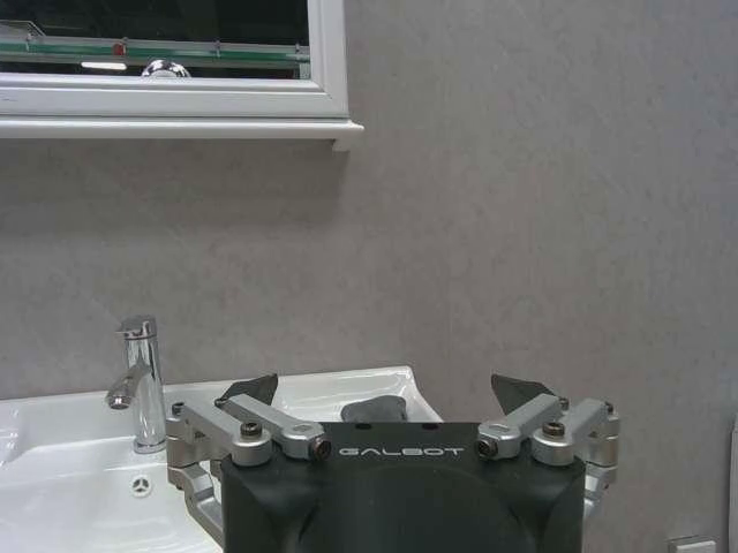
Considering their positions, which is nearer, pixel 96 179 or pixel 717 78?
pixel 96 179

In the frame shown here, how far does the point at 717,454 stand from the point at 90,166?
50.30 inches

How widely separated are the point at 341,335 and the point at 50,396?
45.5 centimetres

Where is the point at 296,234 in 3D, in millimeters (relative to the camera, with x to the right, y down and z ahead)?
(-108, -74, 735)

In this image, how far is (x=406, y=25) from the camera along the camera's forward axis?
2.426ft

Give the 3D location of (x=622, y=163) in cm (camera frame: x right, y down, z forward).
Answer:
(48.0, -21.7, 83.2)

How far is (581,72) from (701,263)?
0.444m

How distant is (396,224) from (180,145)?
1.187ft

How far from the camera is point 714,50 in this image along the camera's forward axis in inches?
33.38

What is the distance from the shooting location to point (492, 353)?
817 mm

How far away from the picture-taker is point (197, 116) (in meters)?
0.593

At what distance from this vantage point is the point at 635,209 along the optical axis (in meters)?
0.845

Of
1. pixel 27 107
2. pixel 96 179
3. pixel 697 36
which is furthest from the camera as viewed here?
pixel 697 36

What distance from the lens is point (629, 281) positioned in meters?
0.855

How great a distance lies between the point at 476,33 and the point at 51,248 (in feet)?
2.502

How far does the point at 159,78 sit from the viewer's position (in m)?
0.586

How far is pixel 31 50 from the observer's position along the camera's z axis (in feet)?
1.888

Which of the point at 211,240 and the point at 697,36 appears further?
the point at 697,36

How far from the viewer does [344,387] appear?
736mm

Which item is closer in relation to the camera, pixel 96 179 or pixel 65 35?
pixel 65 35

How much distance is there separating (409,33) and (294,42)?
215 millimetres

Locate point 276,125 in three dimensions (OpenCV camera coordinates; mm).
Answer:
(-118, -209, 607)

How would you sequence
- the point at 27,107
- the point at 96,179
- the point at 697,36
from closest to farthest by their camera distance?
the point at 27,107 < the point at 96,179 < the point at 697,36
